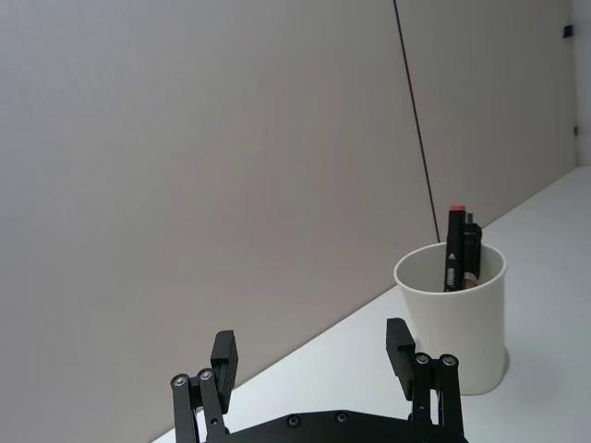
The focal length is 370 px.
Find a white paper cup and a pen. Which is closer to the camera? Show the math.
White paper cup: at (460, 323), depth ≈ 27.6 cm
Pen: at (454, 249), depth ≈ 32.0 cm
Depths: 27.6 < 32.0
Closer to the camera: white paper cup
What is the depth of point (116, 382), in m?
0.333
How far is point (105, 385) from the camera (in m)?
0.328
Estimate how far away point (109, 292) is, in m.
0.322
